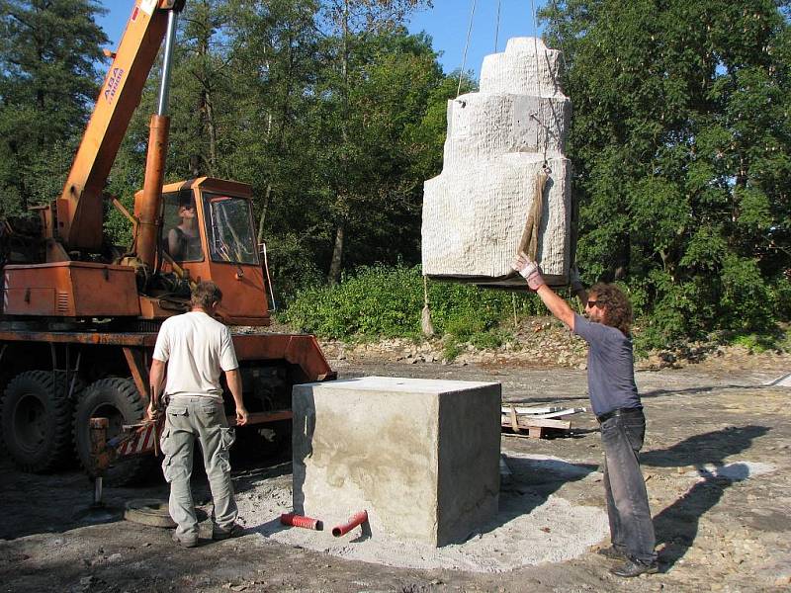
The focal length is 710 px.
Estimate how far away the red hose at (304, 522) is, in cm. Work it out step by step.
Edges: (280, 517), (323, 525)
True span ~ 31.3 cm
Apparent span = sqrt((323 - 280)**2 + (525 - 517)**2) = 44 px
Distance = focal length * true span / apparent span = 710 * 31.3 / 44 = 505.1 cm
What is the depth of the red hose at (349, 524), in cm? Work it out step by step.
Edges: (332, 534), (368, 514)
True span ~ 27.6 cm
Apparent span = sqrt((368 - 332)**2 + (534 - 514)**2) = 41 px
Distance = focal length * true span / apparent span = 710 * 27.6 / 41 = 478.0 cm
